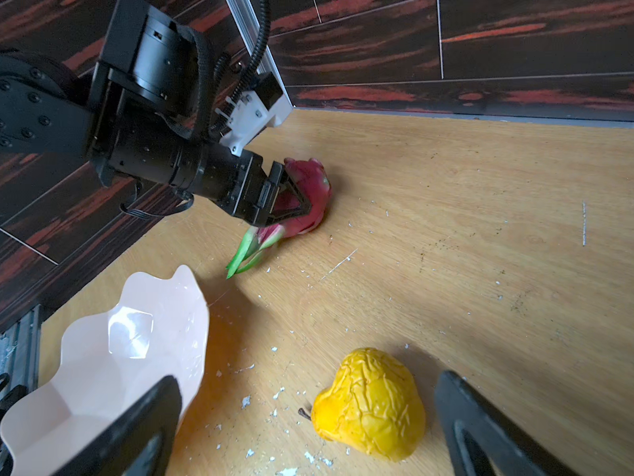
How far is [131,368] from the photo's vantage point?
12.93 inches

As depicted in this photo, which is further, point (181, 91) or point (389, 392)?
point (181, 91)

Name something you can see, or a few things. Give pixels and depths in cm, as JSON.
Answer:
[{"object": "wrinkled yellow pear", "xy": [370, 404], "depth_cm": 17.5}]

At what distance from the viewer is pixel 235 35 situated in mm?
625

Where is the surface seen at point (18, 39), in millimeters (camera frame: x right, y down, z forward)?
(-493, -305, 403)

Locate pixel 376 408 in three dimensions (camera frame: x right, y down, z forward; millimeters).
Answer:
(37, 101, 173)

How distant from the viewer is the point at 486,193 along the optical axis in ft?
1.07

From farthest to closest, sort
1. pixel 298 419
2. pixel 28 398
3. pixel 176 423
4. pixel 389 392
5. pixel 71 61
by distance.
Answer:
pixel 71 61, pixel 28 398, pixel 298 419, pixel 389 392, pixel 176 423

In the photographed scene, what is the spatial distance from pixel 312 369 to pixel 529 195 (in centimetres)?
28.9

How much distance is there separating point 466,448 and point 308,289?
0.800ft

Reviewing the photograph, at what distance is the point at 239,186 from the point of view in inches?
10.87

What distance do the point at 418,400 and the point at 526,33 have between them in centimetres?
40.8

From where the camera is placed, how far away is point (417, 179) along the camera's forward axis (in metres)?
0.38

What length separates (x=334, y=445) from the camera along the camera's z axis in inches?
8.68

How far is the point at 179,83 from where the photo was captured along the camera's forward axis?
0.21 m

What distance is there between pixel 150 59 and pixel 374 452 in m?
0.30

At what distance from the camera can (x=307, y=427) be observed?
23.4 cm

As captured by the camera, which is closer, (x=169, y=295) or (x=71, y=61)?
(x=169, y=295)
